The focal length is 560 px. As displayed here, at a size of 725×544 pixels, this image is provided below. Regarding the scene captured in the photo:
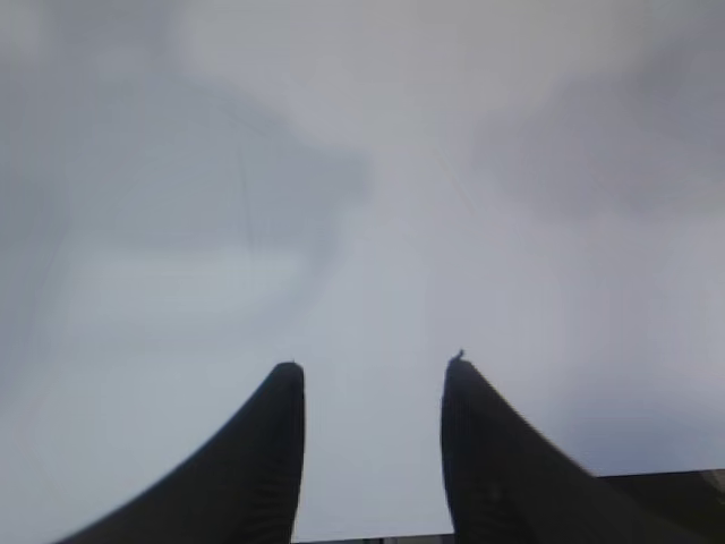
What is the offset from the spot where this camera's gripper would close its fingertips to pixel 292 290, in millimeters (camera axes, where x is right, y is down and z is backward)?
(-35, -14, -141)

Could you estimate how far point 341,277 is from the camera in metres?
0.261

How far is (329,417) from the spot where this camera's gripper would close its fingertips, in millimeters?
156

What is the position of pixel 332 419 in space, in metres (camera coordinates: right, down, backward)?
(-0.014, 0.080, -0.268)

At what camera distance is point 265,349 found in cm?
26.4

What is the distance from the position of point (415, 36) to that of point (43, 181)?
0.180m

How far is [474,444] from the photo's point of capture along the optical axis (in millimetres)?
92

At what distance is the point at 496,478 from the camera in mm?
80

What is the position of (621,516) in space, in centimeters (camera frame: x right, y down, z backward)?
(3.1, 3.1, -6.7)

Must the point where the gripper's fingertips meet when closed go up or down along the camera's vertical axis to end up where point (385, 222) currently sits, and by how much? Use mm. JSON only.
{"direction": "up", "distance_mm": 46}

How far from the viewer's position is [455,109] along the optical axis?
25.4cm

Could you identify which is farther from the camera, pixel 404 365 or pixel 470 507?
pixel 404 365

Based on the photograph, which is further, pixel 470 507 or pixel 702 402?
pixel 702 402

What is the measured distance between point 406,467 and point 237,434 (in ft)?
0.664

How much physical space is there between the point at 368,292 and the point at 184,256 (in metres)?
0.087

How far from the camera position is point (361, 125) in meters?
0.254

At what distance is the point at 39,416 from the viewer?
10.47 inches

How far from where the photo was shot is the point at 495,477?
0.262 ft

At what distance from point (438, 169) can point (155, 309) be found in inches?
5.79

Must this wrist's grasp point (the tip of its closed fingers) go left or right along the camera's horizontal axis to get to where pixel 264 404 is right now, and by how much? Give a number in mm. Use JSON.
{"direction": "left", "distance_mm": 19}

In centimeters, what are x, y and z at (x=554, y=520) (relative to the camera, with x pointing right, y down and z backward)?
(2.2, 3.1, -6.6)

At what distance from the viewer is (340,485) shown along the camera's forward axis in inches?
10.68

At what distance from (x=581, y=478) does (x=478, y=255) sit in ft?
0.619

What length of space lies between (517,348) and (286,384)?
18.5cm
